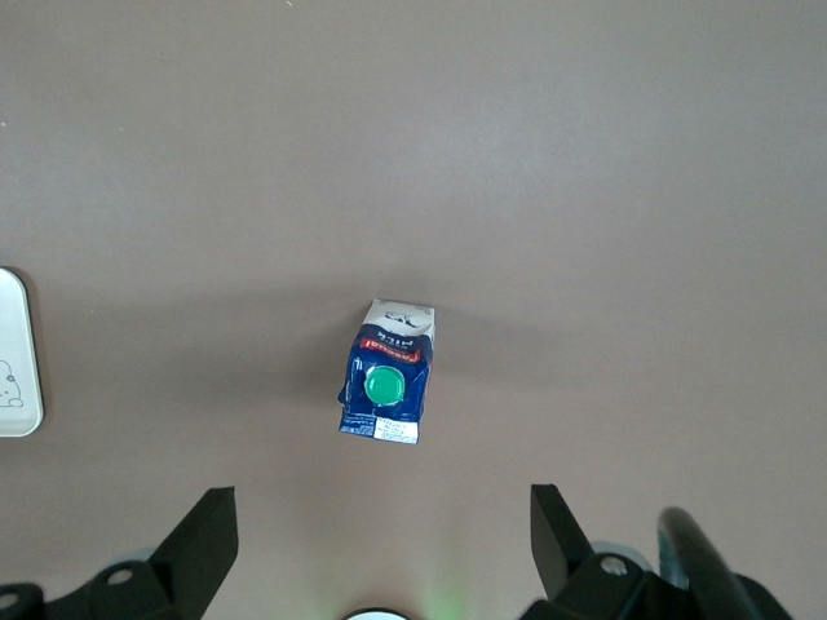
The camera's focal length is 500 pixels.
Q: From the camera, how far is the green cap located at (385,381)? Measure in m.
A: 0.419 metres.
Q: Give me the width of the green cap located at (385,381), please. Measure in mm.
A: 34 millimetres.
